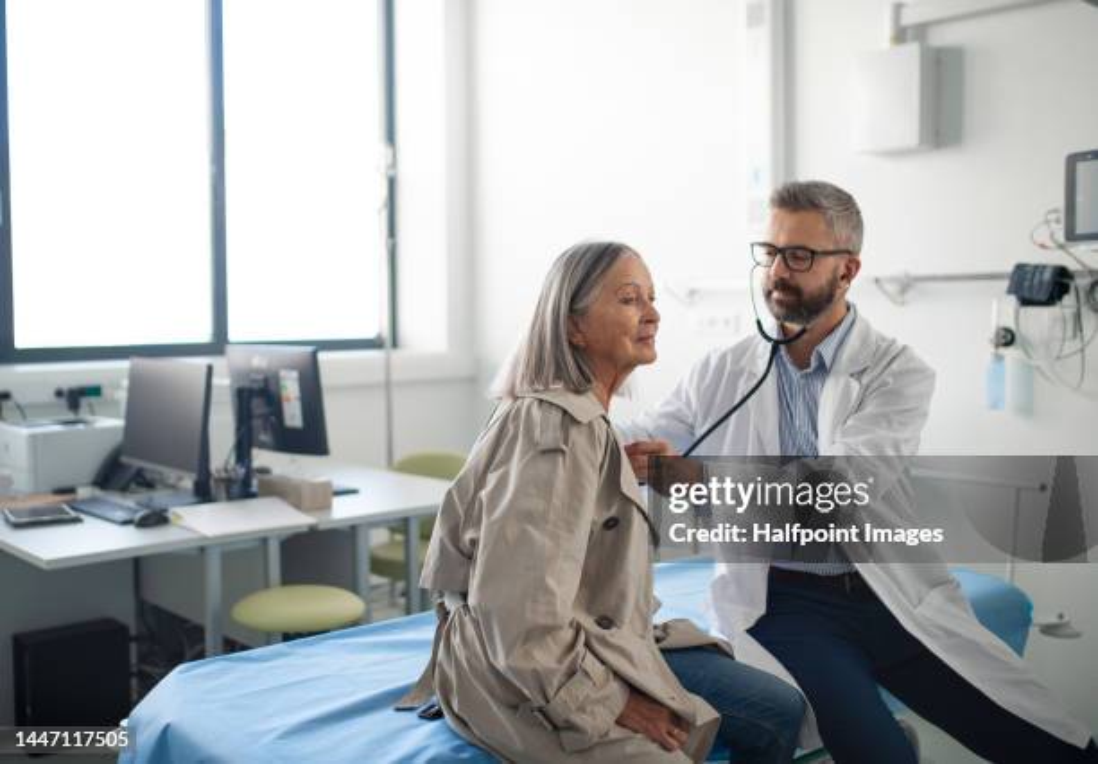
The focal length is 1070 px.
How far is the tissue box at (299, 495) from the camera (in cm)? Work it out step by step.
Opposite edges: (257, 489), (333, 497)
Actual size ≈ 22.1 cm
Size in pixels = √((333 - 257)² + (497 - 489)²) = 76 px
Distance = focal length · actual size / size in pixels = 1070 · 22.1 / 76 = 311.1 cm
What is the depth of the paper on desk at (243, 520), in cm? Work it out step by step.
Opposite edges: (173, 523), (306, 514)
Actual size ≈ 36.1 cm
Size in pixels = √((306 - 173)² + (523 - 514)²) = 133 px
Distance = focal length · actual size / size in pixels = 1070 · 36.1 / 133 = 290.4 cm
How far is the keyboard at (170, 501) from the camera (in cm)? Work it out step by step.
Opposite edges: (135, 501), (198, 498)
Actual size ≈ 18.6 cm
Size in pixels = √((198 - 135)² + (501 - 498)²) = 63 px
Distance = focal length · actual size / size in pixels = 1070 · 18.6 / 63 = 315.9 cm
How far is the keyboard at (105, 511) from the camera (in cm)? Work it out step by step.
Opposite edges: (73, 500), (139, 517)
Actual size ≈ 19.0 cm
Size in pixels = √((139 - 73)² + (517 - 500)²) = 68 px
Distance = focal length · actual size / size in pixels = 1070 · 19.0 / 68 = 299.0 cm
